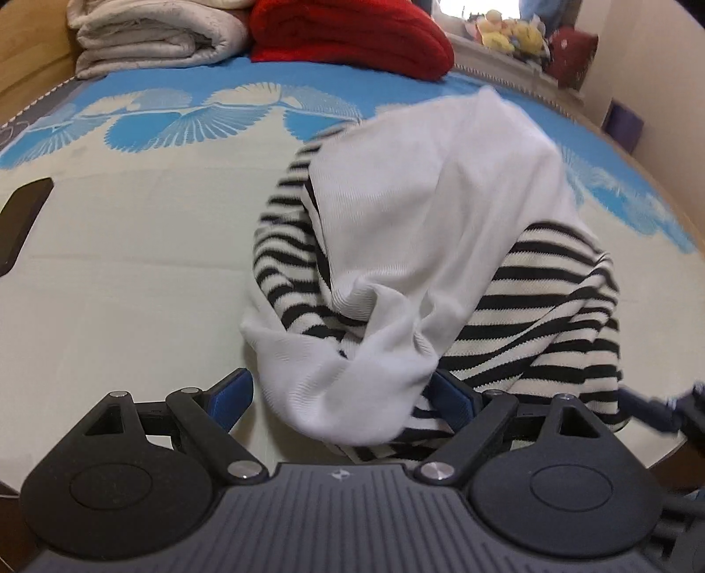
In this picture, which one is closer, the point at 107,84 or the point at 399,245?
the point at 399,245

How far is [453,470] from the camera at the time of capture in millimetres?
61

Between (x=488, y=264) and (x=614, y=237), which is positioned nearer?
(x=488, y=264)

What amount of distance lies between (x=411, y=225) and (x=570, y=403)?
116 mm

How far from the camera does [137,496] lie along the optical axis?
4.5cm

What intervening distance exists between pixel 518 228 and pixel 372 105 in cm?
49.1

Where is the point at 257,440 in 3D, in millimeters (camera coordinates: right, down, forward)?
(-47, 77, 162)

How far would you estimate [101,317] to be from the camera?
0.187 m

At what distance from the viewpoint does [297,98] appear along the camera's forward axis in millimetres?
504

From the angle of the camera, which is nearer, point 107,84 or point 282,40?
point 107,84

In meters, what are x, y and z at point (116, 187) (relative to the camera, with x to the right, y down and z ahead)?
(-0.245, -0.116, 0.280)

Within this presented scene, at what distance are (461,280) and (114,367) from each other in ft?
0.677

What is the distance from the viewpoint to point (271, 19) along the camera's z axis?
603 millimetres

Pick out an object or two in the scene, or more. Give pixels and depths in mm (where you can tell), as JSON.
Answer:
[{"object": "red pillow", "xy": [347, 35], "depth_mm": 665}, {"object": "dark phone", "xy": [17, 220]}]

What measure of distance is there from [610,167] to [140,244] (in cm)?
112.1

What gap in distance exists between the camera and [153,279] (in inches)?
8.52

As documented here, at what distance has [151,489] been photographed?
0.158ft

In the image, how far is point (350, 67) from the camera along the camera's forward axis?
743mm
